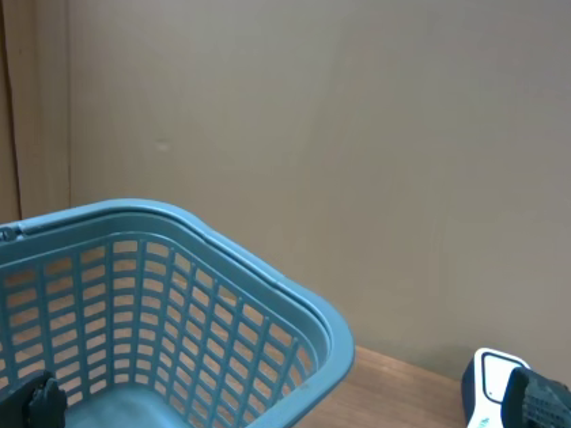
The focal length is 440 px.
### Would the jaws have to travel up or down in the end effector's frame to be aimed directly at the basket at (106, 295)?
down

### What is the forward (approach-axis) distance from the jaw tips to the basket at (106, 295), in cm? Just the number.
33.5

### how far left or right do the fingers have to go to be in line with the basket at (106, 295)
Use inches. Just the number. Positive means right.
-7.7

